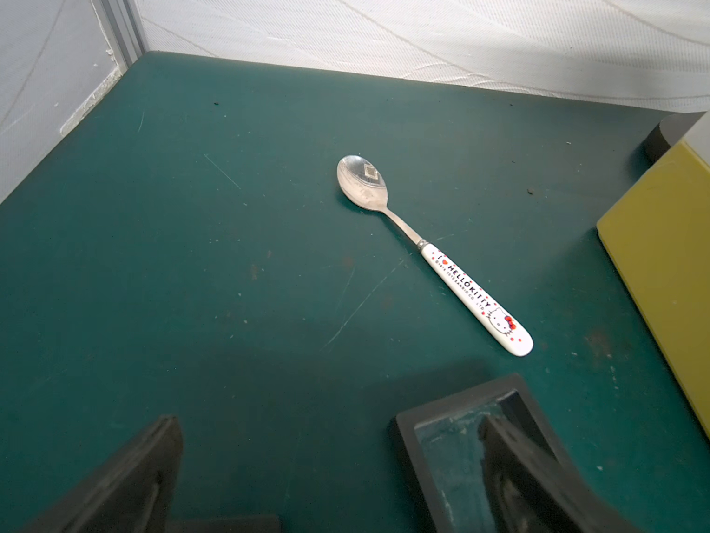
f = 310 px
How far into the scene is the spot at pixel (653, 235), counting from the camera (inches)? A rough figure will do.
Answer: 8 in.
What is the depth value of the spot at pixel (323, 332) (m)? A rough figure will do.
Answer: 0.18 m.
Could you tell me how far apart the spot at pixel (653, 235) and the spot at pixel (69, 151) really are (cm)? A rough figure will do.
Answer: 43 cm.
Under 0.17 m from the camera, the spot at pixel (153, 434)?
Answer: Yes.
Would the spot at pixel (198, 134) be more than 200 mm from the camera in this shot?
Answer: Yes.
